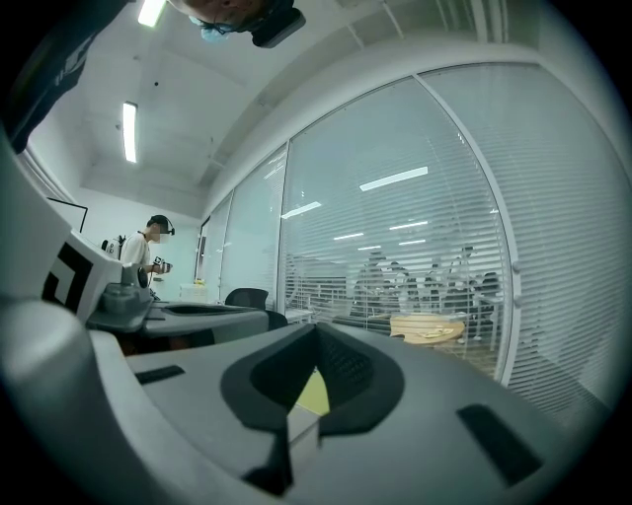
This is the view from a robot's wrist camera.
Question: does point (347, 140) exceed 2 m in distance from the camera
Answer: No.

Question: From the camera's point of view, how much farther is point (222, 141) than point (258, 305)? [m]
Answer: 1.165 m.

Question: Which of point (237, 155) and point (291, 250) is at the front, depth-wise?
Answer: Point (291, 250).

